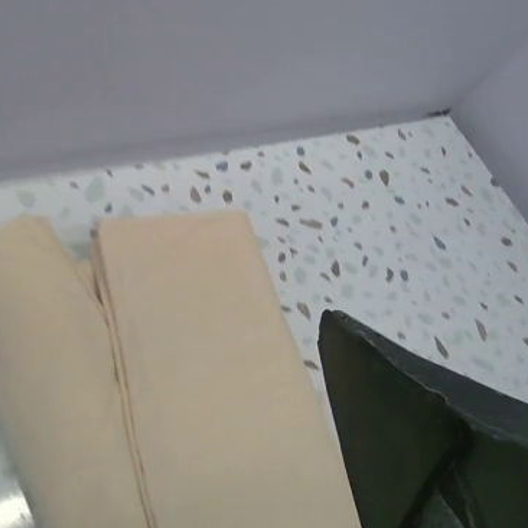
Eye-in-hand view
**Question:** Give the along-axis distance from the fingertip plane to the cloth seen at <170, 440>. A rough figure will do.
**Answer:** 8cm

